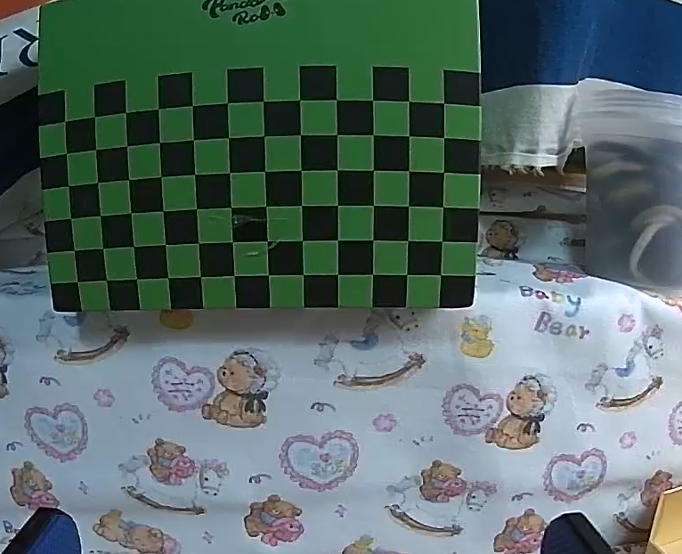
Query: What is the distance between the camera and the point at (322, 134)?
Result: 7.7 inches
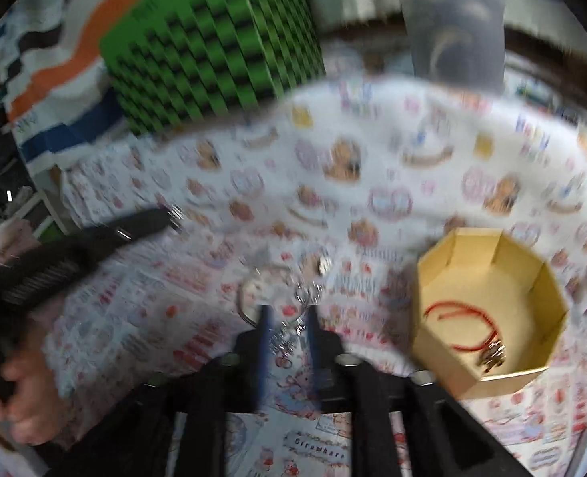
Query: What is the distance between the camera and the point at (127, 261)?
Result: 10.9 inches
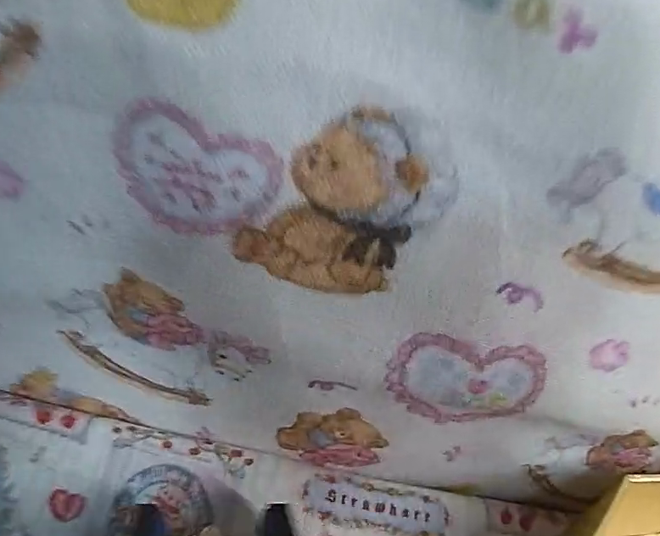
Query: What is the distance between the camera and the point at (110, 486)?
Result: 4.8 inches
